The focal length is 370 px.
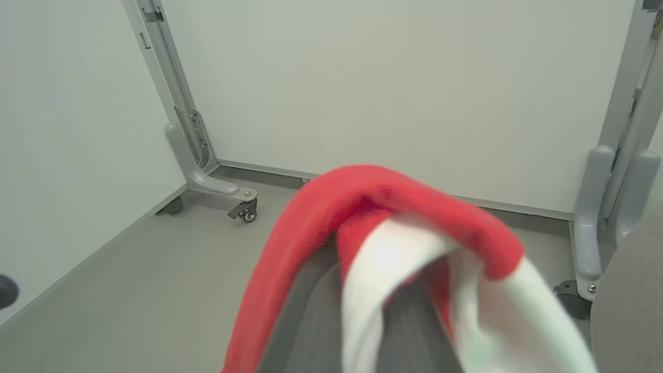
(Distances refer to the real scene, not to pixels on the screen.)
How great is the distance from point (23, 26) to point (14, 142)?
208mm

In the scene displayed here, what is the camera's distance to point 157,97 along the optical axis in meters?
0.91

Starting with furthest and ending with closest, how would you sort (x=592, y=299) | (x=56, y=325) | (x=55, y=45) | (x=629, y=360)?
1. (x=56, y=325)
2. (x=55, y=45)
3. (x=592, y=299)
4. (x=629, y=360)

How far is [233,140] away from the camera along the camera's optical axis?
1068 millimetres

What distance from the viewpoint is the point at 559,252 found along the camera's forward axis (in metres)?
0.75

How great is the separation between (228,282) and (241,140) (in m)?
0.42

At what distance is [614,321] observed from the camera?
1.277 feet

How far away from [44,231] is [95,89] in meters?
0.31

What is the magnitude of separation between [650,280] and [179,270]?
0.88 metres

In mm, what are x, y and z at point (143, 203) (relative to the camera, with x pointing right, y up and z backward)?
(-471, -42, -921)

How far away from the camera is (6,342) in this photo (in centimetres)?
75.1

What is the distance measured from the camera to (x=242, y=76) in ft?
3.03

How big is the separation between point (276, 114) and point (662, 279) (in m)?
0.82

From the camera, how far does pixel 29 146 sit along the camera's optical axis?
0.69 metres

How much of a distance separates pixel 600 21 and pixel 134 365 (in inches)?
39.87

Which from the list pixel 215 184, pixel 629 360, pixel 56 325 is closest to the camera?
pixel 629 360

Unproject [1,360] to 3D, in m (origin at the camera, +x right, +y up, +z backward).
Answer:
(-0.669, -0.353, -0.714)

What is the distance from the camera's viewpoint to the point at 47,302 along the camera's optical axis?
83.6 centimetres

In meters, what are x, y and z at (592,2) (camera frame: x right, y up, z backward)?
(0.410, 0.290, -0.537)

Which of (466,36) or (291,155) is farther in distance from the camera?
(291,155)

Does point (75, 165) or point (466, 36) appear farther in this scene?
point (75, 165)

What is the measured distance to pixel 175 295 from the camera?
32.12 inches

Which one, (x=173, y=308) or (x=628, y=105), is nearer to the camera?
(x=628, y=105)
